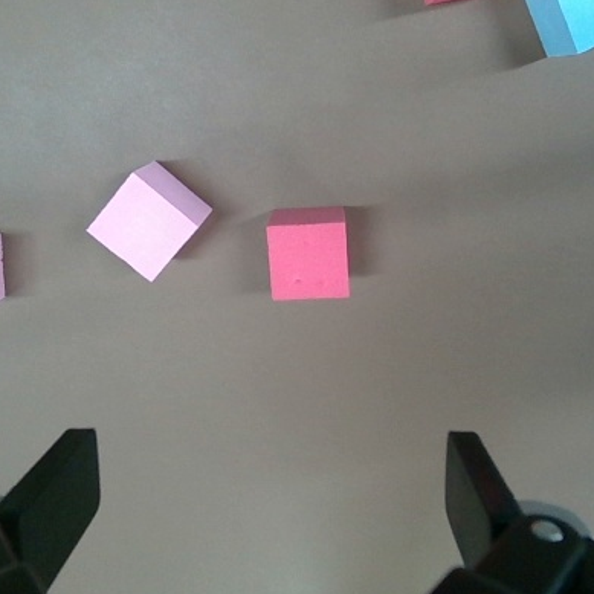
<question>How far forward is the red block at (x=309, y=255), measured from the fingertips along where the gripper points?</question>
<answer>Estimated 28.8 centimeters.</answer>
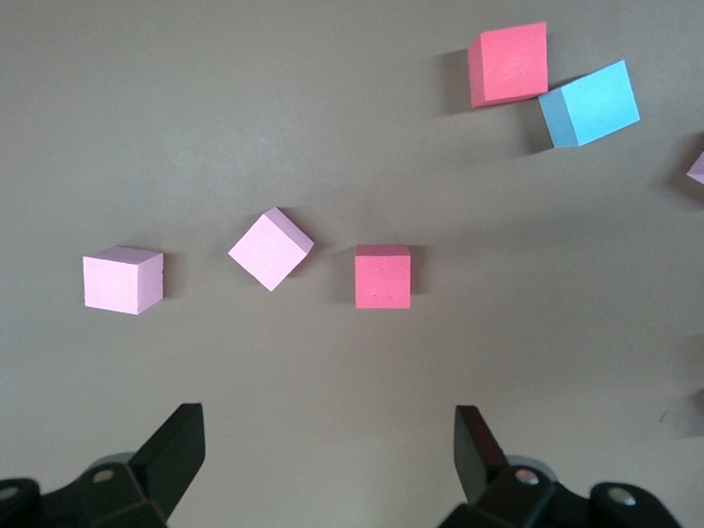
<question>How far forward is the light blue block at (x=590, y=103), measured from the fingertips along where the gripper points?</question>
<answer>Estimated 26.0 centimeters.</answer>
